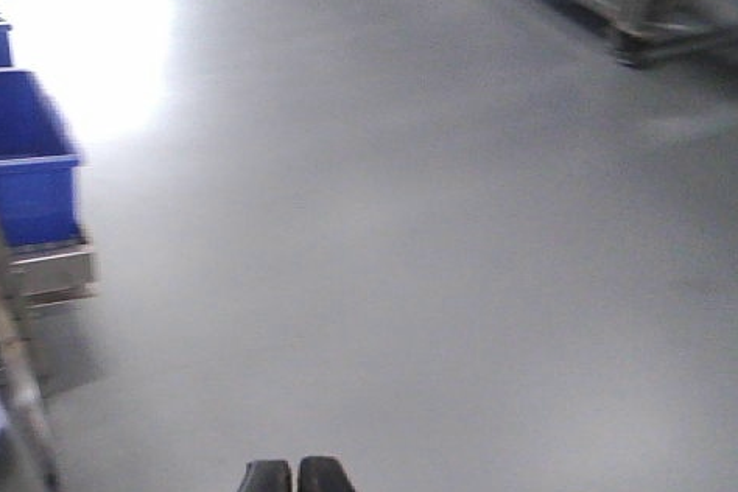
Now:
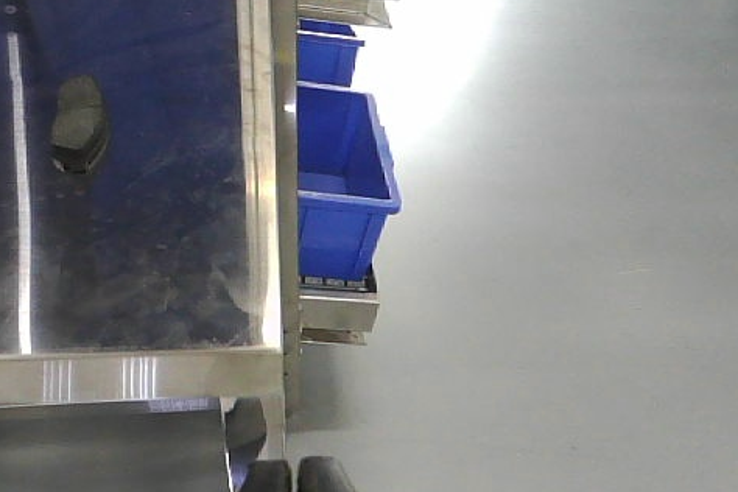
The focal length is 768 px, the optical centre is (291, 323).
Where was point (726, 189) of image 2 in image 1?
[380, 98]
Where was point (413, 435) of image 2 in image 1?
[167, 366]
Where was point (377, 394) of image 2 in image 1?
[126, 343]
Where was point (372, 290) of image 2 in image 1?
[84, 241]
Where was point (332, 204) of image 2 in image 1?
[15, 166]
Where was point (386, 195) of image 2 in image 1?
[64, 151]
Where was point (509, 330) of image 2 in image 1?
[231, 256]
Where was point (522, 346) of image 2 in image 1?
[245, 266]
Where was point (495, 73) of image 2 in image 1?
[167, 43]
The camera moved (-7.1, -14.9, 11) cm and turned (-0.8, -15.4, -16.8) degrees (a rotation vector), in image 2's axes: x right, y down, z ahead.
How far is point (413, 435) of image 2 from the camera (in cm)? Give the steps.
In image 1: (167, 366)
Lens distortion: small
Without the rotation = (167, 366) rotated by (0.8, 15.4, 16.8) degrees = (366, 348)
Shift in y = 348 - 435 = -87 px
Pixels from centre = 348 - 323 = 25 px
Depth = (focal length * move down - pixels from centre * move ahead) / shift = (768 * (-14.9) - 25 * 11) / (-87) = (-11443.2 - 275) / (-87) = -11718.2 / (-87) = 134.7 cm
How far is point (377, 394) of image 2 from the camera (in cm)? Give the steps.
In image 1: (126, 343)
Lens distortion: small
Without the rotation = (126, 343) rotated by (0.8, 15.4, 16.8) degrees = (335, 314)
Shift in y = 314 - 394 = -80 px
Pixels from centre = 314 - 323 = -9 px
Depth = (focal length * move down - pixels from centre * move ahead) / shift = (768 * (-14.9) - (-9) * 11) / (-80) = (-11443.2 - (-99)) / (-80) = -11344.2 / (-80) = 141.8 cm
